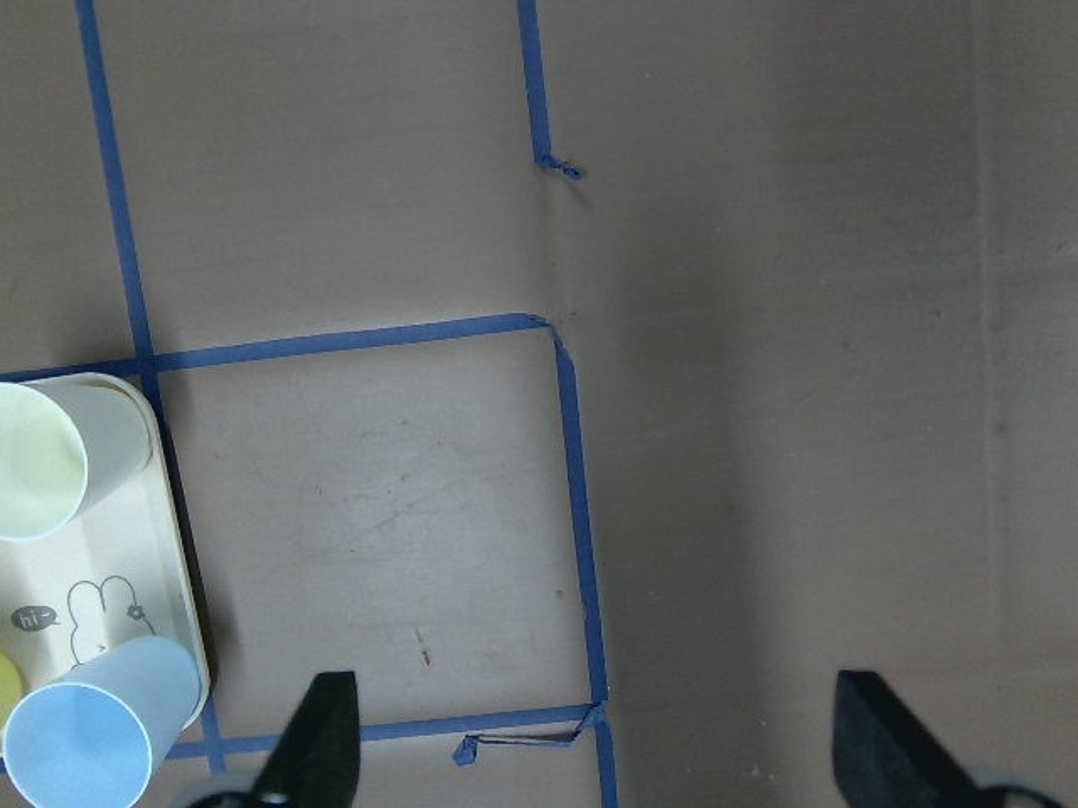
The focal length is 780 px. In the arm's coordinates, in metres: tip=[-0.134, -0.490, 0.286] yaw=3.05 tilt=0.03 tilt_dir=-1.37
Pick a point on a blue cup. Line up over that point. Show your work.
Blue cup: pixel (93, 741)
Where the gripper would land: (572, 461)
Gap right in the image ≈ -0.273 m
Gap up in the image ≈ -0.151 m
Image right, in the arm's axes = (cos(yaw), sin(yaw)) = (cos(3.05), sin(3.05)) = (-0.996, 0.091)
Image up, in the arm's axes = (-sin(yaw), cos(yaw)) = (-0.091, -0.996)
Move = gap right · image right + gap up · image up = -0.273 · (-0.996, 0.091) + (-0.151) · (-0.091, -0.996) = (0.286, 0.126) m
New position = tip + move = (-0.134, -0.490) + (0.286, 0.126) = (0.152, -0.364) m
Distance to move = √(0.286² + 0.126²) = 0.313 m
Lined up before the move (within 0.02 m)? 0.313 ≥ 0.02, so no
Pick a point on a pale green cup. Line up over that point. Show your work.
Pale green cup: pixel (34, 457)
Where the gripper would land: (572, 461)
Gap right in the image ≈ -0.313 m
Gap up in the image ≈ 0.008 m
Image right, in the arm's axes = (cos(yaw), sin(yaw)) = (cos(3.05), sin(3.05)) = (-0.996, 0.091)
Image up, in the arm's axes = (-sin(yaw), cos(yaw)) = (-0.091, -0.996)
Move = gap right · image right + gap up · image up = -0.313 · (-0.996, 0.091) + 0.008 · (-0.091, -0.996) = (0.311, -0.036) m
New position = tip + move = (-0.134, -0.490) + (0.311, -0.036) = (0.177, -0.526) m
Distance to move = √(0.311² + (-0.036)²) = 0.313 m
Lined up before the move (within 0.02 m)? 0.313 ≥ 0.02, so no
